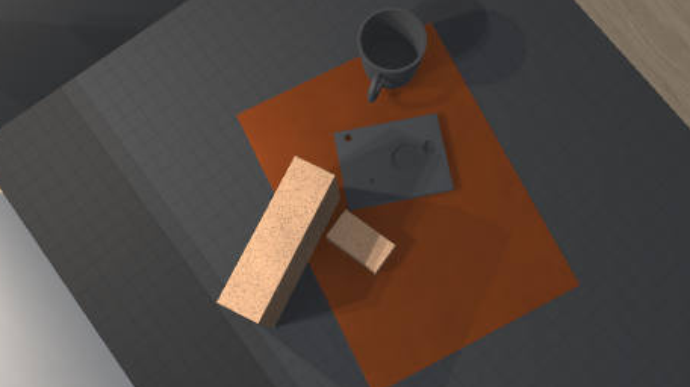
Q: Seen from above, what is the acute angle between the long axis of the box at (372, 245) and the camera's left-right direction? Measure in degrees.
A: 36
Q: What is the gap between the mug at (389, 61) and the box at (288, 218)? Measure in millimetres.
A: 131
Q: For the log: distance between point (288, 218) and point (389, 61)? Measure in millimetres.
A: 320
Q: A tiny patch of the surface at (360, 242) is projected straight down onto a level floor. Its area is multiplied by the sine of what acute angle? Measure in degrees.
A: 90
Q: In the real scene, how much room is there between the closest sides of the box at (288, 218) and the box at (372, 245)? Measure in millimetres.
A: 9
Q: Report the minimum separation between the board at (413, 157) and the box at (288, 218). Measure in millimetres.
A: 8
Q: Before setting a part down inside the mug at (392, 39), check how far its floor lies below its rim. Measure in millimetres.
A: 87
